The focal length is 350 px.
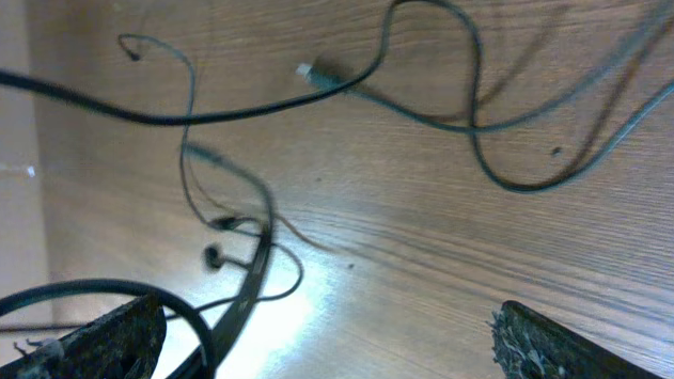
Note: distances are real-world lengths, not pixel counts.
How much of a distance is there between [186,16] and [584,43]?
0.375 metres

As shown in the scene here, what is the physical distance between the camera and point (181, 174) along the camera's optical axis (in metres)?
0.416

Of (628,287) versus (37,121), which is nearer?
(628,287)

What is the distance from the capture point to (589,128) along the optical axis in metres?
0.189

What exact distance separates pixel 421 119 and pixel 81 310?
2.429 ft

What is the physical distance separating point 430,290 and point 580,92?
0.509 ft

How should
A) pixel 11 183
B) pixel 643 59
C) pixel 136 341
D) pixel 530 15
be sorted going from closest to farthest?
pixel 136 341, pixel 643 59, pixel 530 15, pixel 11 183

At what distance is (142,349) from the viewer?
8.4 centimetres

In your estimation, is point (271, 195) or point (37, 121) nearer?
point (271, 195)

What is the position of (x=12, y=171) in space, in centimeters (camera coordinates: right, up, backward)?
(-64.6, 3.6, -67.7)

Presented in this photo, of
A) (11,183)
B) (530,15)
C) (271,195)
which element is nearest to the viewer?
(530,15)

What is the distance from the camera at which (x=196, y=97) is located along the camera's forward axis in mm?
384

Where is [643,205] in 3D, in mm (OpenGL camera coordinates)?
(159, -8, -180)

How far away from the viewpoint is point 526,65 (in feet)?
0.666

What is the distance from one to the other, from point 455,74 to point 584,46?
2.71 inches

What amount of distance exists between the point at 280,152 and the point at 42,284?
762mm

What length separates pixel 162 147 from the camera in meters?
0.433

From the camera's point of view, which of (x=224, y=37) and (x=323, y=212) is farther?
(x=224, y=37)

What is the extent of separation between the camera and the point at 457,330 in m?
0.242

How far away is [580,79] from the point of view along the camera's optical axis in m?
0.189

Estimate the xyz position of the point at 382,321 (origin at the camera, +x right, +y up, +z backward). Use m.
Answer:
(0.037, -0.106, -0.276)

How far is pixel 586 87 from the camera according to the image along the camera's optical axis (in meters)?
0.188

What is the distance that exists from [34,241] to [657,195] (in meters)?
0.977
